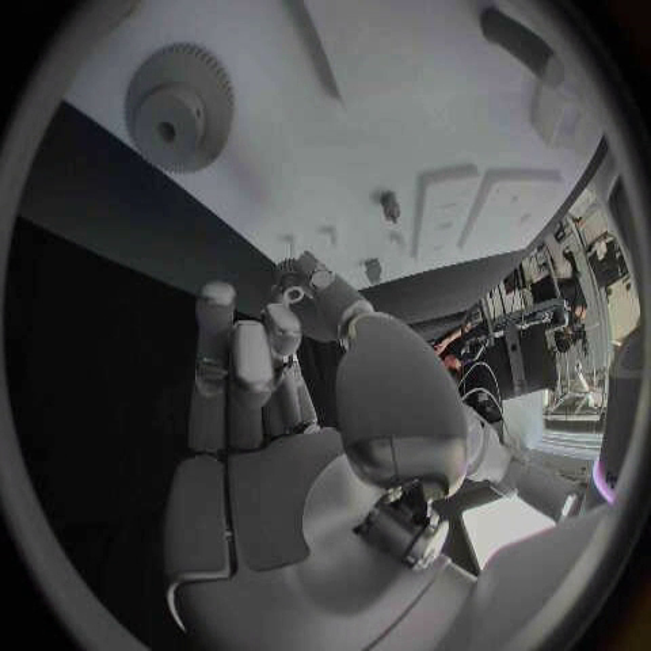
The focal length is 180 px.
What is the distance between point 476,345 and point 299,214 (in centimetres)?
132.2

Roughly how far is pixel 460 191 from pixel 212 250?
9.41 inches

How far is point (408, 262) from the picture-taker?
0.23m

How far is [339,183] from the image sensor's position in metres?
0.12

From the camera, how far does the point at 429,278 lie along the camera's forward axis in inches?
11.30

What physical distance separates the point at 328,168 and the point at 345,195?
27mm

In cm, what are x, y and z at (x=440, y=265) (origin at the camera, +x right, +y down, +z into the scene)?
(18.6, -7.4, 24.2)

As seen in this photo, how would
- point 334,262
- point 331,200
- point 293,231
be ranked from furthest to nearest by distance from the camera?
point 334,262, point 293,231, point 331,200

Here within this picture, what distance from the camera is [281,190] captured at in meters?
0.12

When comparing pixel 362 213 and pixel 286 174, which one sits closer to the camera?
pixel 286 174

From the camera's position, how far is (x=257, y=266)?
0.21m

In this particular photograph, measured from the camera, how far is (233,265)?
0.20 m

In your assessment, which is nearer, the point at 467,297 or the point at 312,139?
the point at 312,139

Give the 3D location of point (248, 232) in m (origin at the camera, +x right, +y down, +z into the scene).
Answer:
(-0.065, -0.067, 0.151)

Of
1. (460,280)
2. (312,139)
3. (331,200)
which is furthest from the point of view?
(460,280)

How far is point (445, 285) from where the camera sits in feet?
1.05

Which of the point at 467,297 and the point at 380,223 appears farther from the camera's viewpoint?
the point at 467,297

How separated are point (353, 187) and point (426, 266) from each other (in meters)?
0.18

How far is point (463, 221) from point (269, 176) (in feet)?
0.62

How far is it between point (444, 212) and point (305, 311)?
0.987ft

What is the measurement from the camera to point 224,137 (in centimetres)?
7.0

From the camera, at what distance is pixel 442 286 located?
32.6 cm

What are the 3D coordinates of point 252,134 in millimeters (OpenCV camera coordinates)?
(-38, -86, 78)
